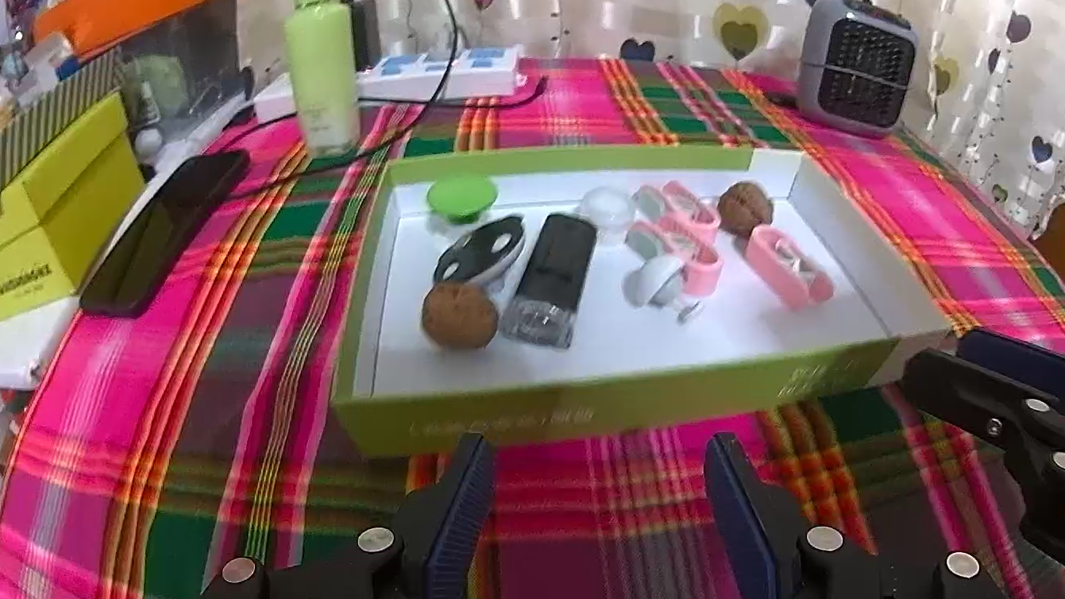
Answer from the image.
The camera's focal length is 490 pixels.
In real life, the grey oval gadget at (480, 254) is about 0.045 meters long.
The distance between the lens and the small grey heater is 0.347 meters.
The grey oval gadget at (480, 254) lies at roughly 0.198 meters from the camera.
